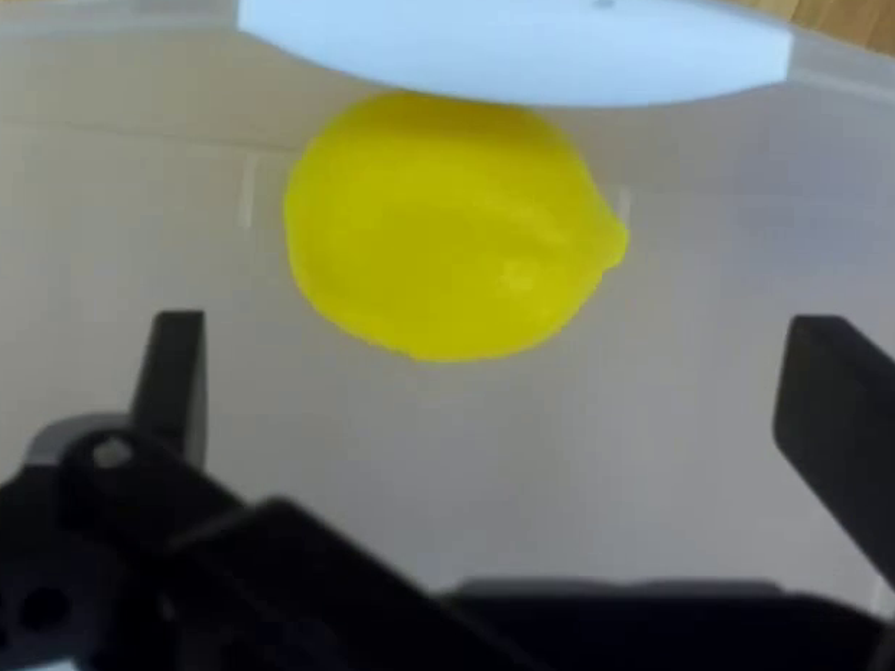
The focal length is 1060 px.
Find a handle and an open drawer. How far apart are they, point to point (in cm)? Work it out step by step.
Handle: pixel (513, 33), depth ≈ 15.3 cm
Open drawer: pixel (42, 305), depth ≈ 23.9 cm
Gap in the image plane ≈ 10.0 cm
Depth gap = 23.9 − 15.3 = 8.6 cm
Distance = √(gap in the image plane² + depth gap²) = √(10.0² + 8.6²) = 13.2 cm
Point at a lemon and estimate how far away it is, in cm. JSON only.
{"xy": [446, 231], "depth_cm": 20.0}
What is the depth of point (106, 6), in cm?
15.7
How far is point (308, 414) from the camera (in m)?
0.243
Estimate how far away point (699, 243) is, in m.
0.231
